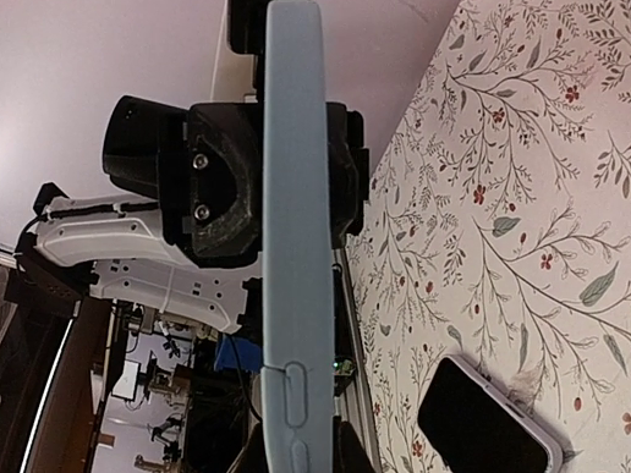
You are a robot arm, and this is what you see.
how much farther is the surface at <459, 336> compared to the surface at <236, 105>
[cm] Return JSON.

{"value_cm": 17.7}

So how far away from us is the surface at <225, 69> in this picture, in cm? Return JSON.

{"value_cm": 20.7}

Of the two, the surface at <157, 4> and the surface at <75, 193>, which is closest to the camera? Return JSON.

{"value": "surface at <157, 4>"}

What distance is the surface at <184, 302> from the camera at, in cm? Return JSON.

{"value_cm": 48.1}

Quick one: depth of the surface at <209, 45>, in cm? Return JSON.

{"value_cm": 52.8}

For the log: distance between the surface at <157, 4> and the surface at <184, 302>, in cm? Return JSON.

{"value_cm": 40.0}

